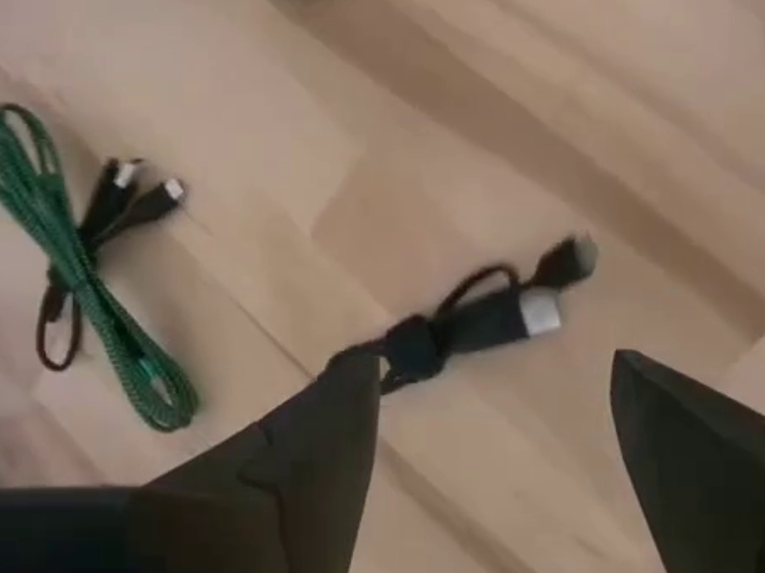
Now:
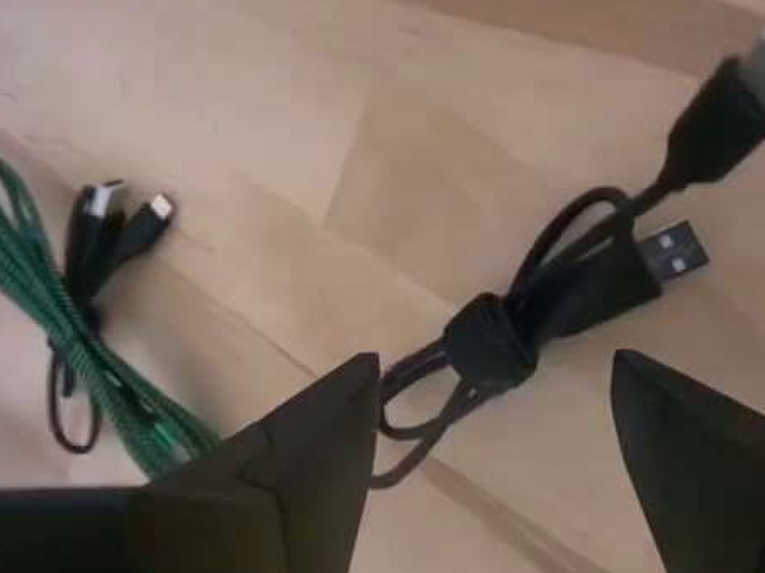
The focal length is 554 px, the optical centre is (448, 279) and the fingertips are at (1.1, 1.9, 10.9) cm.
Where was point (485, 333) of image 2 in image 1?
[415, 340]
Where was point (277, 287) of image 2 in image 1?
[259, 273]
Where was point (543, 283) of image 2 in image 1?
[455, 317]
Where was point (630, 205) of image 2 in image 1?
[516, 284]
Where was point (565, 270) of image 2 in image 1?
[471, 311]
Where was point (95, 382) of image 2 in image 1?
[99, 320]
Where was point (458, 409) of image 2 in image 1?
[385, 388]
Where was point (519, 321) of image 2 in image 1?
[437, 338]
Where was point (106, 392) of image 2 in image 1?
[106, 330]
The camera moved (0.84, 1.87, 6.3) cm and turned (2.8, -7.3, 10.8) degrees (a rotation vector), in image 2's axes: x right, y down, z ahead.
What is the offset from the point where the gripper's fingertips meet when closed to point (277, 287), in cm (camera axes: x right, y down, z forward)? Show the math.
Same point in image 1: (259, 273)
Lens distortion: small
Corrected for the turn = (259, 273) rotated by (-2.8, 7.3, -10.8) degrees = (339, 328)
Parallax in x = 339 - 277 = 62 px
Pixels from centre = 339 - 448 = -109 px
Depth = (focal length * move right - pixels from centre * move ahead) / parallax = (554 * 0.84 - (-109) * 6.3) / 62 = (465.36 - (-686.7)) / 62 = 1152.06 / 62 = 18.6 cm
Right of the camera = (x - centre x) * depth / focal length = (277 - 448) * 18.6 / 554 = -5.7 cm
Down from the camera = (y - centre y) * depth / focal length = (287 - 279) * 18.6 / 554 = 0.3 cm
Offset = (right, down, depth) - fingertips = (-5.7, 0.3, 18.6) - (1.1, 1.9, 10.9) = (-6.8, -1.6, 7.7) cm
Would closing now pinch that exact spot? no
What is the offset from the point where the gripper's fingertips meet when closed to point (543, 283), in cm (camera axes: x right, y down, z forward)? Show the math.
Same point in image 1: (455, 317)
Lens distortion: small
Corrected for the turn = (455, 317) rotated by (-2.8, 7.3, -10.8) degrees = (536, 336)
Parallax in y = 336 - 283 = 53 px
Pixels from centre = 336 - 279 = 57 px
Depth = (focal length * move down - pixels from centre * move ahead) / parallax = (554 * 1.87 - 57 * 6.3) / 53 = (1035.98 - 359.1) / 53 = 676.88 / 53 = 12.8 cm
Right of the camera = (x - centre x) * depth / focal length = (543 - 448) * 12.8 / 554 = 2.2 cm
Down from the camera = (y - centre y) * depth / focal length = (283 - 279) * 12.8 / 554 = 0.1 cm
Offset = (right, down, depth) - fingertips = (2.2, 0.1, 12.8) - (1.1, 1.9, 10.9) = (1.1, -1.8, 1.9) cm
Would closing now pinch that exact spot? no
